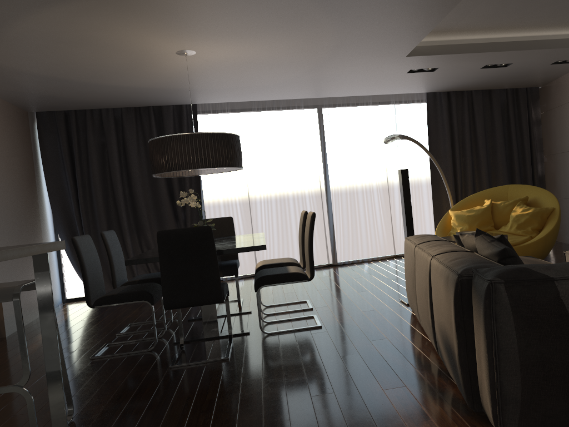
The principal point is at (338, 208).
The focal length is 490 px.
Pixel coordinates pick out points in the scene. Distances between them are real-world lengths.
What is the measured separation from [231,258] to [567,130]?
5.13m

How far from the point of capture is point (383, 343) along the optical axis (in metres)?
3.50

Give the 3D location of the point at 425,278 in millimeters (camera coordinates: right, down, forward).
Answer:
(559, 448, 3122)

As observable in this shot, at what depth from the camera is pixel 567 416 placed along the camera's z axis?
6.44ft

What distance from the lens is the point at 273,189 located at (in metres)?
7.29

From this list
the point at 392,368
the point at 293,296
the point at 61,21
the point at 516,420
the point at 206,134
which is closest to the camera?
the point at 516,420

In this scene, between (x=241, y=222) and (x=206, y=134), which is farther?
(x=241, y=222)

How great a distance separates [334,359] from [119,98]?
4349 mm

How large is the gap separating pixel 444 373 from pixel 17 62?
4289mm

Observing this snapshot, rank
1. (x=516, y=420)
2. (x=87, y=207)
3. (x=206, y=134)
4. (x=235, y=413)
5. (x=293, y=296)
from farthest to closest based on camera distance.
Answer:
(x=87, y=207) > (x=293, y=296) > (x=206, y=134) > (x=235, y=413) > (x=516, y=420)

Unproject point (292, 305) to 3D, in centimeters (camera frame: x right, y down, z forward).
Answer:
(-47, 100, 505)

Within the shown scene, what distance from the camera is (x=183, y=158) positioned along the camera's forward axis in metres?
4.05

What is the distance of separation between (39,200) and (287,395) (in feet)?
16.5

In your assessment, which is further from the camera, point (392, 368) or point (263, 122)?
point (263, 122)

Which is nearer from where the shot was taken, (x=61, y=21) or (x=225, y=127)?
(x=61, y=21)

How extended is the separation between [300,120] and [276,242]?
1864mm

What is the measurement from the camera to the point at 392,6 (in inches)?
150

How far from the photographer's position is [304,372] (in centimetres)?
306

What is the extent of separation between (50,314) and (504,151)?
7002 millimetres

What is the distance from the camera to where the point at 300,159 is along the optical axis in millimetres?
7440

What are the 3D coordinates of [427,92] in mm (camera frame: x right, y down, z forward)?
(1386, -1798, 7577)

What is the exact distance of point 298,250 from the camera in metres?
7.38

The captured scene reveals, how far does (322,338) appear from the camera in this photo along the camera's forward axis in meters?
3.77
